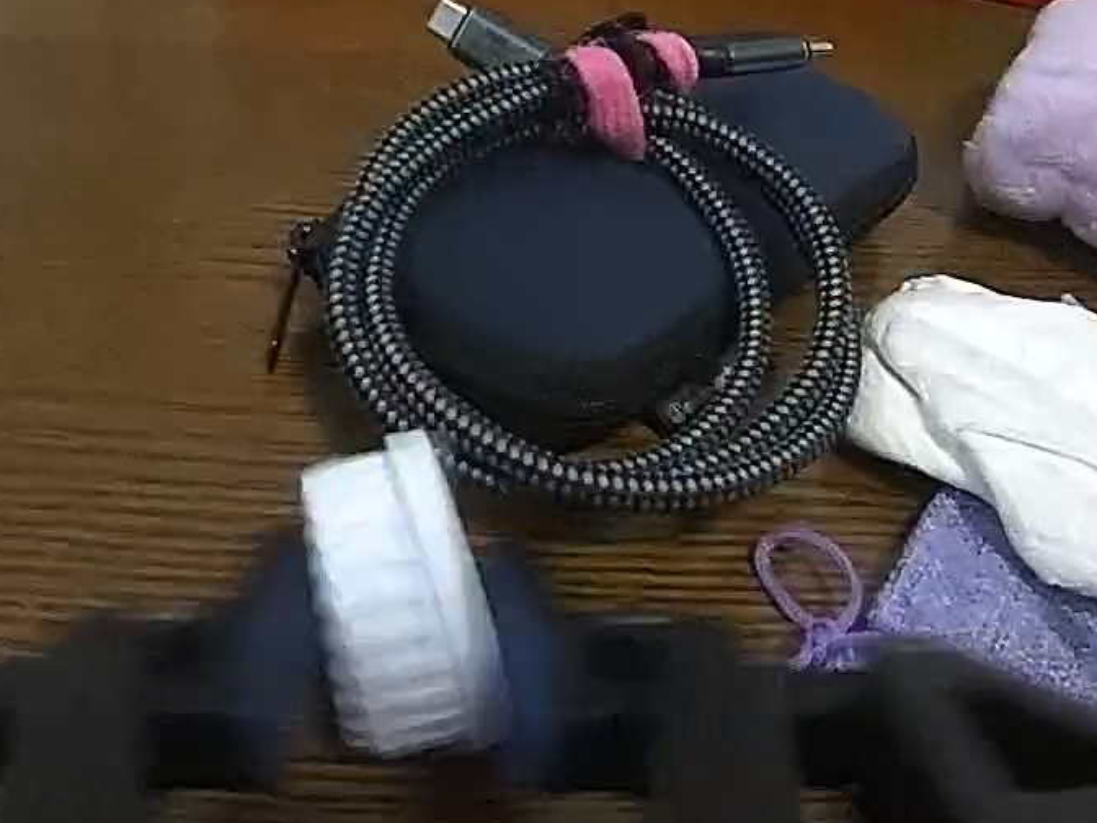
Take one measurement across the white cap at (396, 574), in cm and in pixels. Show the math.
Physical size ~ 3.3 cm
Edge pixels: (376, 455), (428, 751)
Size in the image = sqrt((428 - 376)**2 + (751 - 455)**2) = 301 px
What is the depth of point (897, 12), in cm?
38.6
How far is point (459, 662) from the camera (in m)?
0.12
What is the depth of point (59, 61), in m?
0.31
